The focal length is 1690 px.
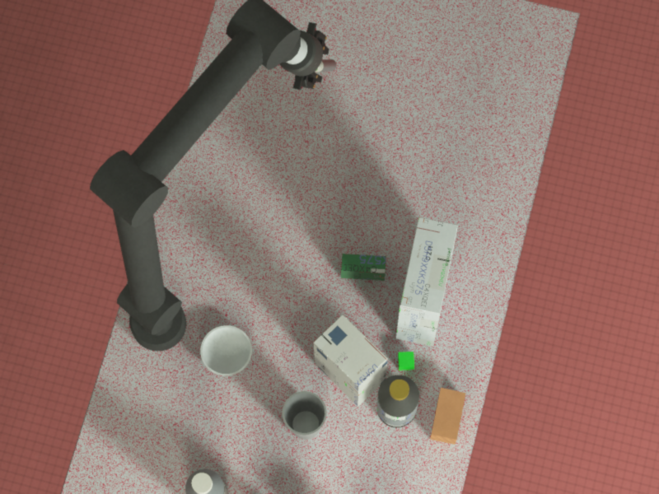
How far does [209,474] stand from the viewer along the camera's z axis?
2548 mm

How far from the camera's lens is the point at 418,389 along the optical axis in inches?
102.96

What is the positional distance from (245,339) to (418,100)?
0.512 m

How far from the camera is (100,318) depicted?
143.75 inches

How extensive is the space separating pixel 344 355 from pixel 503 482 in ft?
3.514

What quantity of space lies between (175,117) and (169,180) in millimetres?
637

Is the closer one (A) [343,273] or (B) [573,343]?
(A) [343,273]

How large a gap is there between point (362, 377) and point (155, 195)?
562 mm

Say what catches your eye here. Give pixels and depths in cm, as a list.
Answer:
- bottle (397,401): 258.5 cm

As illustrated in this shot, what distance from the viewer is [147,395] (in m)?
2.724

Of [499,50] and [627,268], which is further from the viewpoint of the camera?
[627,268]

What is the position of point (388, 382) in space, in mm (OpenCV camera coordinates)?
(91, 210, 2607)

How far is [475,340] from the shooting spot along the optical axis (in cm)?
274.5

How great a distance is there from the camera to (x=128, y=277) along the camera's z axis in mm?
2462

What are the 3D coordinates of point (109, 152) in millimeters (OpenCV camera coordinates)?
(-492, -210, 3761)

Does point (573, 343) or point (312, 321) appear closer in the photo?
point (312, 321)

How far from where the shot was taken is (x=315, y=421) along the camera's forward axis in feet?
8.875

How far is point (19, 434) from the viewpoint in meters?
3.580
